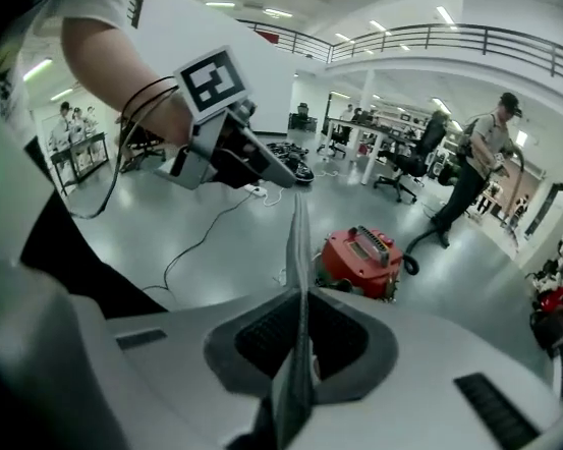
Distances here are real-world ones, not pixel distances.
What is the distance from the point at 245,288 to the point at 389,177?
9.780 feet

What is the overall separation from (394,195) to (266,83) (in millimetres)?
4004

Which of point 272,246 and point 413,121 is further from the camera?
point 413,121

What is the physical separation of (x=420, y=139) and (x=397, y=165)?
468 mm

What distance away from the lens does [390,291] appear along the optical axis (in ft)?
1.174

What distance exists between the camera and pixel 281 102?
355.4 centimetres

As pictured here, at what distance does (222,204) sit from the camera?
1.279 m

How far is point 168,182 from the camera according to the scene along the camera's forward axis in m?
1.499

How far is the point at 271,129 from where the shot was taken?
4.025m

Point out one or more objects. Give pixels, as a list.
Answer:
- grey dust bag [299, 238]

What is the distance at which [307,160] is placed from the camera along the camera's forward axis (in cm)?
247.5

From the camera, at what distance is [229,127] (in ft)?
0.517

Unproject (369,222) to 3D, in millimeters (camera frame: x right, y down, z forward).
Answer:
(785, -14, 1244)

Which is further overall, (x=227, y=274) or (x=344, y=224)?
(x=344, y=224)

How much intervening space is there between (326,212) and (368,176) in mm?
1072

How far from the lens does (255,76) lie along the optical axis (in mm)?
2785

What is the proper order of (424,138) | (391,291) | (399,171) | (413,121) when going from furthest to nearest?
(413,121) → (399,171) → (424,138) → (391,291)

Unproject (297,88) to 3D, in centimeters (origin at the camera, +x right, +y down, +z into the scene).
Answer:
(50.7, -581.4, 508.1)
